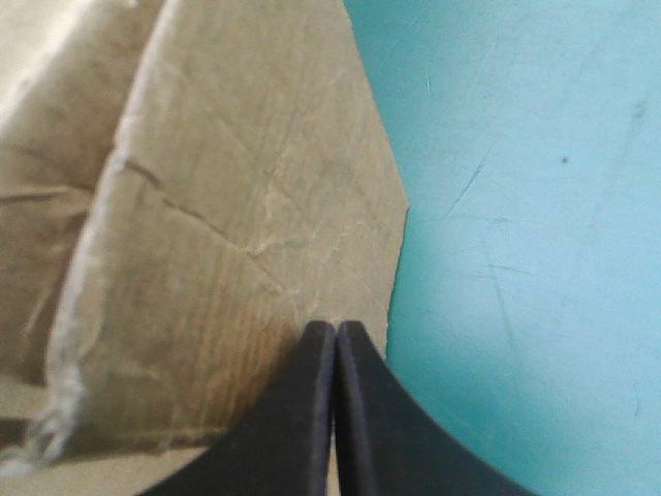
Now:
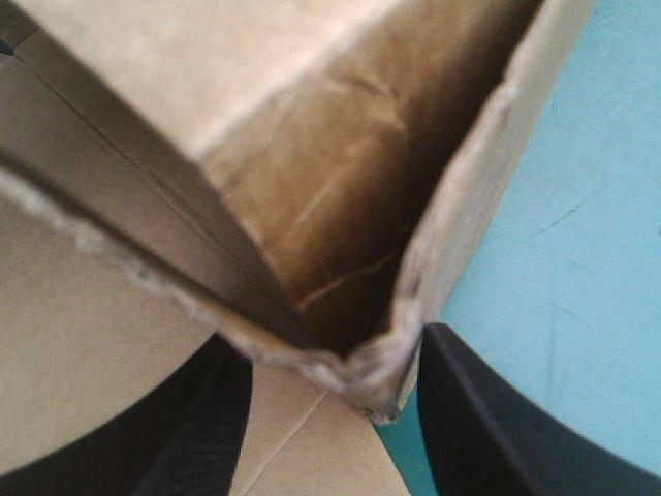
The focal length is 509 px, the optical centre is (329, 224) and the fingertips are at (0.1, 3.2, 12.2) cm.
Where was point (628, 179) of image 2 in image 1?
[516, 122]
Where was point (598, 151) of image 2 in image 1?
[480, 108]
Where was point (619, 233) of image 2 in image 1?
[526, 176]
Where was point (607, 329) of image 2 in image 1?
[547, 270]
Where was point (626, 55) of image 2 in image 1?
[474, 9]
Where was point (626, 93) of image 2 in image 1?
[487, 44]
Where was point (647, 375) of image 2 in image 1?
[598, 301]
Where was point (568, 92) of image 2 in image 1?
[435, 64]
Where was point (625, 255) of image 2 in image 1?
[539, 194]
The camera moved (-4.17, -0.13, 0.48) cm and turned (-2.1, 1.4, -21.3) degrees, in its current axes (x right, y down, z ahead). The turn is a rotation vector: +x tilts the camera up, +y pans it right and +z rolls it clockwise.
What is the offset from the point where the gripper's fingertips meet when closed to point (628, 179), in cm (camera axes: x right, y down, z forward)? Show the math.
Same point in image 1: (516, 122)
Lens distortion: small
Corrected for the turn = (516, 122) rotated by (2.1, -1.4, 21.3) degrees = (531, 177)
Parallax in x = 531 - 628 = -97 px
Pixels from centre = 531 - 329 = 202 px
Depth = (focal length * move right - pixels from centre * move ahead) / parallax = (509 * (-4.17) - 202 * 0.48) / (-97) = (-2122.53 - 96.96) / (-97) = -2219.49 / (-97) = 22.9 cm
Right of the camera: about 13.3 cm
Down from the camera: about -2.0 cm
Offset = (right, down, depth) - fingertips = (13.3, -2.0, 22.9) - (0.1, 3.2, 12.2) = (13.2, -5.2, 10.7) cm
Between the fingers? no
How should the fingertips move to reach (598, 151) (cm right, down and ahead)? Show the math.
Same point in image 1: (480, 108)
Lens distortion: small
Corrected for the turn = (480, 108) rotated by (2.1, -1.4, 21.3) degrees = (503, 150)
Parallax in x = 503 - 598 = -95 px
Pixels from centre = 503 - 329 = 174 px
Depth = (focal length * move right - pixels from centre * move ahead) / parallax = (509 * (-4.17) - 174 * 0.48) / (-95) = (-2122.53 - 83.52) / (-95) = -2206.05 / (-95) = 23.2 cm
Right of the camera: about 12.1 cm
Down from the camera: about -3.3 cm
Offset = (right, down, depth) - fingertips = (12.1, -3.3, 23.2) - (0.1, 3.2, 12.2) = (12.0, -6.5, 11.0) cm
Between the fingers? no
